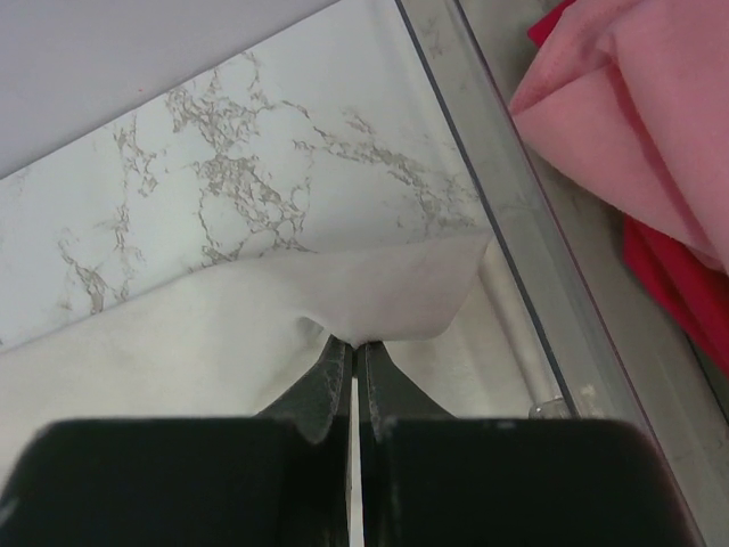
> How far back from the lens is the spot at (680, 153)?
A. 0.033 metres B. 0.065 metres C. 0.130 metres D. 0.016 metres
C
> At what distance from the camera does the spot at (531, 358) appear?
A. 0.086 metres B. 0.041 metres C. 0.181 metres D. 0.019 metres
C
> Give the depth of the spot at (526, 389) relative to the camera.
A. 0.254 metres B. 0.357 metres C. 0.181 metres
C
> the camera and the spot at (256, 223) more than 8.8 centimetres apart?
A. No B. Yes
B
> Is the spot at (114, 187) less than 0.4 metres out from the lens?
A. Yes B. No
A
